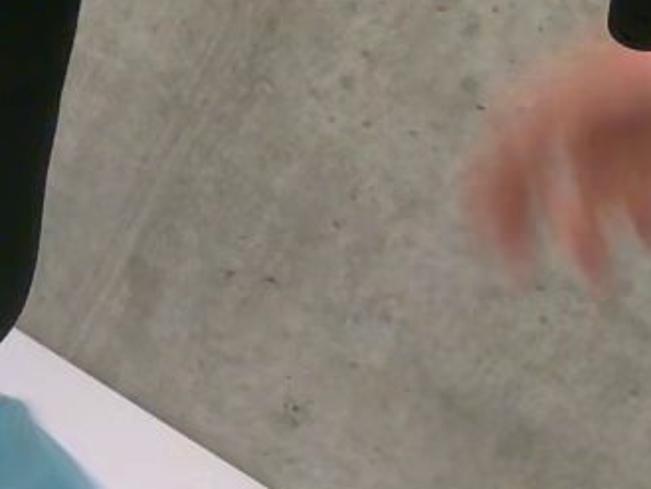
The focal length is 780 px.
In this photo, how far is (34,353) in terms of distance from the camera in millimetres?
738

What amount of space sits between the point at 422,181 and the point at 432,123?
4.9 centimetres

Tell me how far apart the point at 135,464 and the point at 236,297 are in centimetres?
16.4

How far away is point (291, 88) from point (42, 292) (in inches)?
12.05

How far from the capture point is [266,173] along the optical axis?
698mm

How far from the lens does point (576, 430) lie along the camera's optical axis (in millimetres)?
650

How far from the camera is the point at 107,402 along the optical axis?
0.72m

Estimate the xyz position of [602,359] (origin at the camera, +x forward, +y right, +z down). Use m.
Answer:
(0.641, 0.235, 0.097)

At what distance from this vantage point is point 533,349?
0.65 meters

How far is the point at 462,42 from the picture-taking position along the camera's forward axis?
649mm

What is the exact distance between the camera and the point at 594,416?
645 millimetres

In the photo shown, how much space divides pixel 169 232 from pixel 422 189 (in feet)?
0.77

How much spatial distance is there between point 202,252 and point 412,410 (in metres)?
0.23

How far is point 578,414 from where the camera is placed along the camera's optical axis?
0.65 metres

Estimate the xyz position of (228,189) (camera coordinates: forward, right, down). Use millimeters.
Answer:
(707, -85, -49)

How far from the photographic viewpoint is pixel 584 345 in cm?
64.3

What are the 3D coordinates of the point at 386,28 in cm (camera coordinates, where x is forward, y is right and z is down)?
(66.3, 5.3, -18.3)

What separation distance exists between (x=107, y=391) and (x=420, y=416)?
28.9 centimetres
